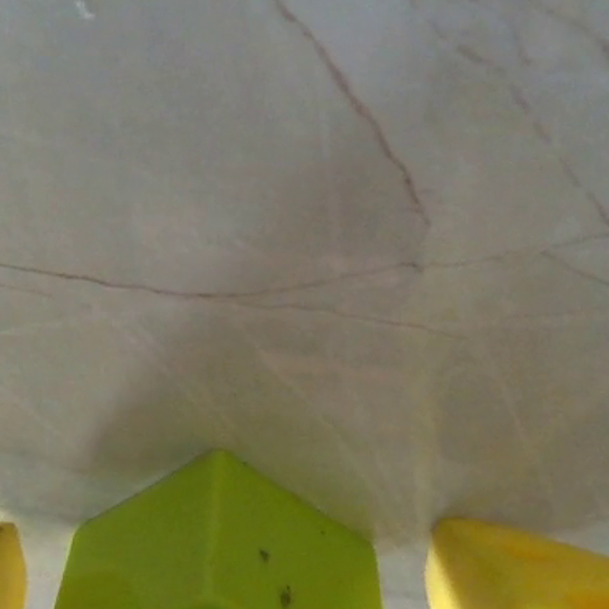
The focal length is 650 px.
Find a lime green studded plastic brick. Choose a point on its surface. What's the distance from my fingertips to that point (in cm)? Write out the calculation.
Where the fingertips would meet: pixel (223, 553), depth ≈ 9.3 cm
Lime green studded plastic brick: pixel (212, 588), depth ≈ 6.8 cm
Forward = object depth - fingertip depth = 6.8 - 9.3 = -2.5 cm
Right of the fingertips ≈ -0.2 cm
Down from the fingertips ≈ -0.6 cm
Total distance = √(forward² + right² + down²) = √((-2.5)² + (-0.2)² + (-0.6)²) = 2.6 cm
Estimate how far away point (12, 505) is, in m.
0.091
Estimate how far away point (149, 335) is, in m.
0.066
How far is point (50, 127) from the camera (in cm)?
5.1
